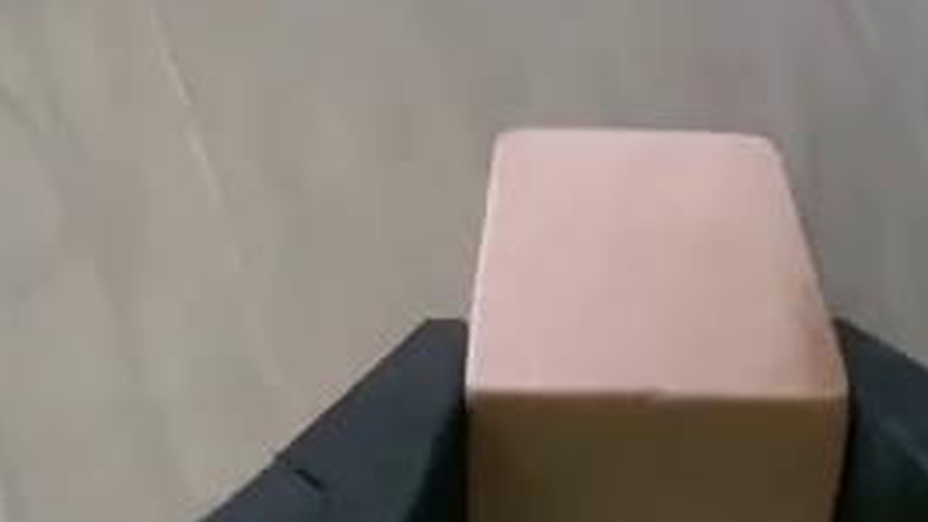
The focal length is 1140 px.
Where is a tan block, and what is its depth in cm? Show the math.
Position in the image: (653, 373)
Opposite edges: (471, 432), (842, 432)
Apparent span = 842 - 471 = 371 px
Real span ≈ 2.8 cm
Distance = focal length · real span / apparent span = 1140 · 2.8 / 371 = 8.6 cm
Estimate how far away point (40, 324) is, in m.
0.133
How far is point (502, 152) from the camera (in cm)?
11.5
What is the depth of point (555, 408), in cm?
8.6
